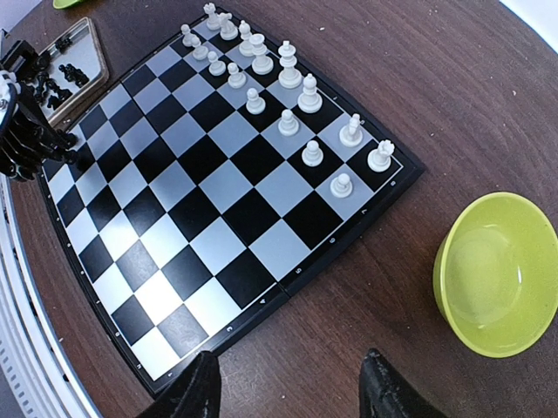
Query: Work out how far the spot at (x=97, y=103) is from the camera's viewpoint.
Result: 0.258 m
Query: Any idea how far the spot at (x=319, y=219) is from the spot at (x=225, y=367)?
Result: 0.135 m
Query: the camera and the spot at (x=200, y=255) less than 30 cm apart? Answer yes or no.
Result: Yes
